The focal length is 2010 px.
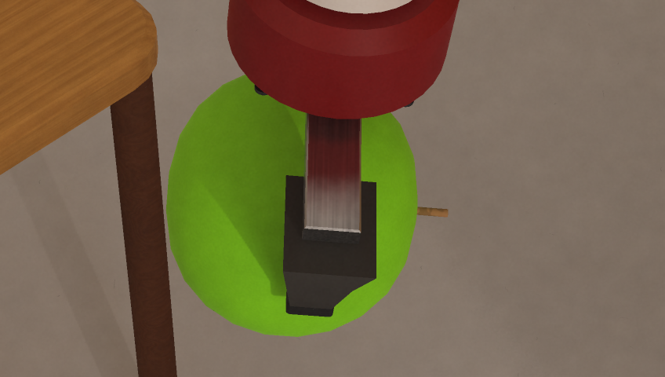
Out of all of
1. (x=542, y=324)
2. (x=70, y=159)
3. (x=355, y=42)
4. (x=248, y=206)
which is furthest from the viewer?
(x=70, y=159)

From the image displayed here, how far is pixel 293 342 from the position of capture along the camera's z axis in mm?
1655

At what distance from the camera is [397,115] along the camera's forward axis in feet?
6.044

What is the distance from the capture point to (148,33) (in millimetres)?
1232

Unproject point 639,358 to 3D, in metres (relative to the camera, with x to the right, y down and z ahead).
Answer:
(0.251, 0.139, 1.645)

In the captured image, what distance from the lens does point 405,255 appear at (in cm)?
60.5

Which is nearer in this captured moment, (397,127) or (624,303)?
(397,127)

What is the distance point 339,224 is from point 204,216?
0.074 meters

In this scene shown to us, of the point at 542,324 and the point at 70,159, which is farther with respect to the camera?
the point at 70,159

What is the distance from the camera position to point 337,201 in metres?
0.527

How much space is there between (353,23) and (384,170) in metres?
0.080

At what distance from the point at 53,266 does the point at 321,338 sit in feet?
0.790

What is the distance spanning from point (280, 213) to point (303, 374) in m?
1.066

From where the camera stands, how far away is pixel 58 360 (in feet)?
5.384

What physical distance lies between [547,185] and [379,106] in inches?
49.49

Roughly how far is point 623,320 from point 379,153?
111.5 centimetres

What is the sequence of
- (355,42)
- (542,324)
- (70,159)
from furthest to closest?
(70,159) → (542,324) → (355,42)

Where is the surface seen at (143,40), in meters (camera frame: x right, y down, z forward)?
(-0.115, -0.090, 1.227)

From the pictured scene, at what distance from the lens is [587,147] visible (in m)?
1.814

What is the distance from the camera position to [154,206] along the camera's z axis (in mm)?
1322

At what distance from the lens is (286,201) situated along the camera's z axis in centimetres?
53.2

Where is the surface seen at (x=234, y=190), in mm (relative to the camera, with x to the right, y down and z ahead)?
(-28, 1, 579)

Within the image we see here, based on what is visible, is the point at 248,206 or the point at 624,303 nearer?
the point at 248,206
